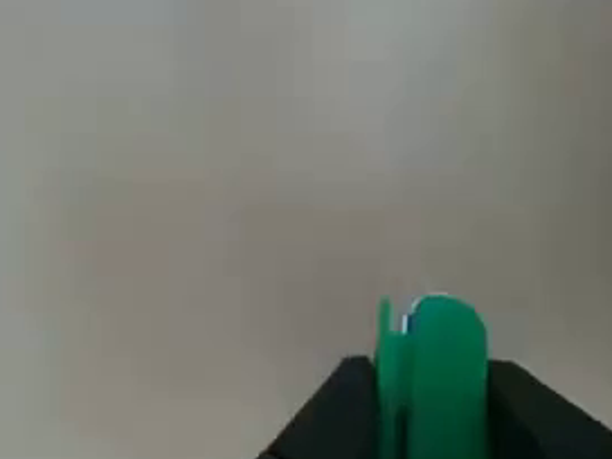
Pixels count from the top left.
Query: Say the depth of pixel (210, 316). I need it in cm. Round it. Write numbers in words.
Result: Thirteen centimetres
Query: The green tape roll at pixel (433, 442) — depth, in cm? Round it. Write numbers in words.
Result: Nine centimetres
Query: I'd like the distance from the camera to pixel (55, 307). I need it in cm. Round it. Write numbers in words.
Result: Fourteen centimetres
Query: What depth does the camera see pixel (192, 435) at, in cm? Round it. Write numbers in words.
Result: Fourteen centimetres
Query: How far away does pixel (277, 12) sit from the point where this was shot, in cm? Round it. Write numbers in words.
Result: Twelve centimetres
